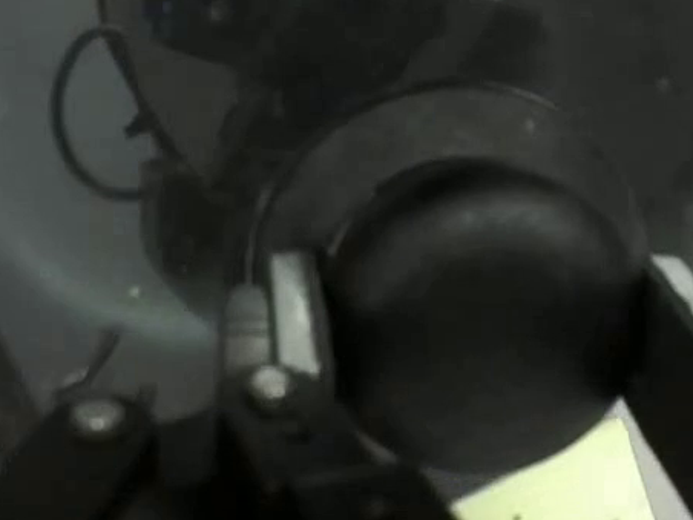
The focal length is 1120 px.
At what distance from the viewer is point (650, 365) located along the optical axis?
6.31 inches

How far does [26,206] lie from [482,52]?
88 mm

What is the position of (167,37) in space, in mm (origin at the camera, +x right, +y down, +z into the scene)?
(-32, -40, 197)

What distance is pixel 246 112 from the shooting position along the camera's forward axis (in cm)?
20.3

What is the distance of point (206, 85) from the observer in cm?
20.0

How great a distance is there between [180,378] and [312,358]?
83 millimetres

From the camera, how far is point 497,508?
1.476 feet

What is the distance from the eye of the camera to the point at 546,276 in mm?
157

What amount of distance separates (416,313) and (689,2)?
92mm

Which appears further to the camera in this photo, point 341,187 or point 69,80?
point 69,80

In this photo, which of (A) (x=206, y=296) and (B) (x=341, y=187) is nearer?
(B) (x=341, y=187)

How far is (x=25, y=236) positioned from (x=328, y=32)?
67mm

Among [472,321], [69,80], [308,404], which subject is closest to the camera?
[308,404]

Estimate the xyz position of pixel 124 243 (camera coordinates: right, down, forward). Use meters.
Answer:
(-0.041, -0.003, 0.207)

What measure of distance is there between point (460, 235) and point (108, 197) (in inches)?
3.04

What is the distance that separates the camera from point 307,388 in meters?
0.128

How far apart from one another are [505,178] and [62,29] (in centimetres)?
8.6

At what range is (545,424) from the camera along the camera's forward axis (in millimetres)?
163

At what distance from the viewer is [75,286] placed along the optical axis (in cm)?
20.8

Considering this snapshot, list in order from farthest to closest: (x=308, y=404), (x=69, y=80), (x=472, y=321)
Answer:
(x=69, y=80) > (x=472, y=321) > (x=308, y=404)

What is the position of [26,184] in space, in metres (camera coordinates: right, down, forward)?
(-0.059, -0.014, 0.202)

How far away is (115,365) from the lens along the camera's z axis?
0.212 meters

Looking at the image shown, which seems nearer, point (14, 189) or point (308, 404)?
point (308, 404)
